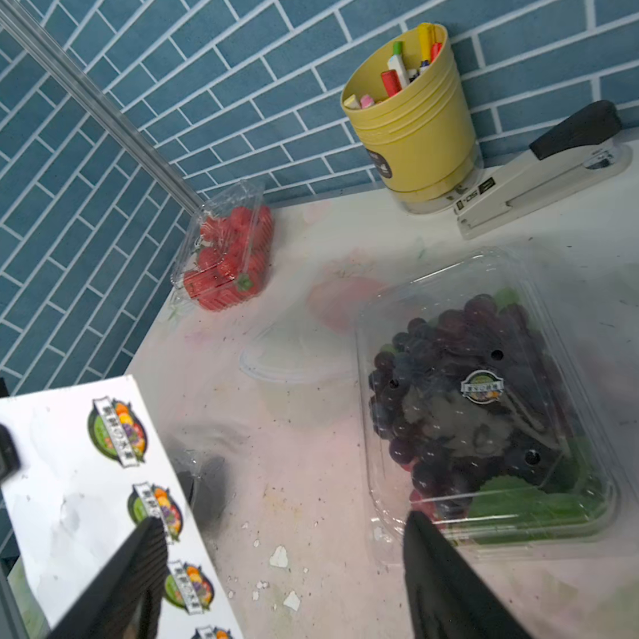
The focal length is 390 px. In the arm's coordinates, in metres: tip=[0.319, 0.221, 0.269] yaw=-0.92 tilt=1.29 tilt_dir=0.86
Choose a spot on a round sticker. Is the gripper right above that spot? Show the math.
Round sticker: at (483, 389)
Going straight down, the gripper lands: below the picture
Gap right in the picture ≈ 0.046 m
Gap up in the picture ≈ 0.111 m
Picture right, in the arm's axes = (cos(yaw), sin(yaw)) = (cos(-0.92), sin(-0.92)) = (0.606, -0.796)
Picture up, in the arm's axes = (-sin(yaw), cos(yaw)) = (0.796, 0.606)
Move = gap right × picture right + gap up × picture up = 0.046 × (0.606, -0.796) + 0.111 × (0.796, 0.606) = (0.116, 0.031) m
Target = tip + move = (0.319, 0.221) + (0.116, 0.031) = (0.435, 0.252) m
Length of the move = √(0.116² + 0.031²) = 0.120 m
Lined up (within 0.02 m)? 0.120 ≥ 0.02, so no
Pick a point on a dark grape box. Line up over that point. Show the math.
Dark grape box: at (460, 446)
Going straight down, the gripper lands: below the picture
Gap right in the picture ≈ 0.019 m
Gap up in the picture ≈ 0.085 m
Picture right, in the arm's axes = (cos(yaw), sin(yaw)) = (cos(-0.92), sin(-0.92)) = (0.606, -0.796)
Picture up, in the arm's axes = (-sin(yaw), cos(yaw)) = (0.796, 0.606)
Move = gap right × picture right + gap up × picture up = 0.019 × (0.606, -0.796) + 0.085 × (0.796, 0.606) = (0.079, 0.036) m
Target = tip + move = (0.319, 0.221) + (0.079, 0.036) = (0.398, 0.257) m
Length of the move = √(0.079² + 0.036²) = 0.087 m
Lined up to begin with (within 0.02 m)? 0.087 ≥ 0.02, so no
